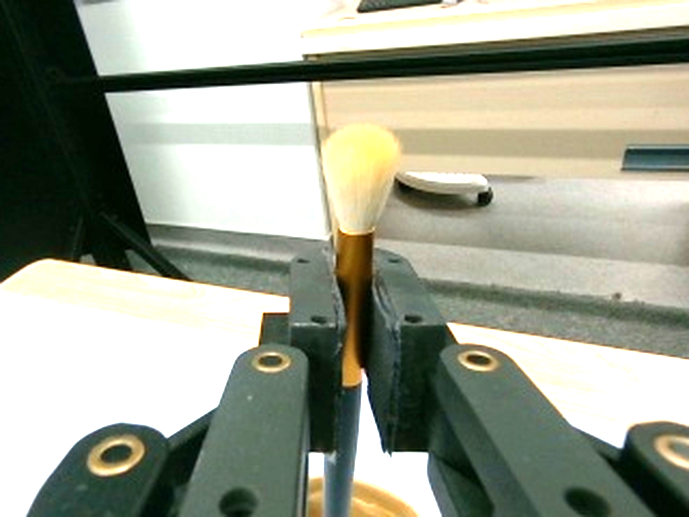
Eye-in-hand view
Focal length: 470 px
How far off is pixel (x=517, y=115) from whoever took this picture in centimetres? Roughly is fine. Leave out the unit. 126
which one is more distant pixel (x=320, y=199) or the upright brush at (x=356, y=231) pixel (x=320, y=199)
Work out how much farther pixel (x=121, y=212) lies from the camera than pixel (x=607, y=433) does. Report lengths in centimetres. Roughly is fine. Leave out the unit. 124
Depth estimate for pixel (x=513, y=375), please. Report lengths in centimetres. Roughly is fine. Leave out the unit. 7
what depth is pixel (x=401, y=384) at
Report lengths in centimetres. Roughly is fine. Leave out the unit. 8
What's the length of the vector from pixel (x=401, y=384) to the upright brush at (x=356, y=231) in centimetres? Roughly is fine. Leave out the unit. 3
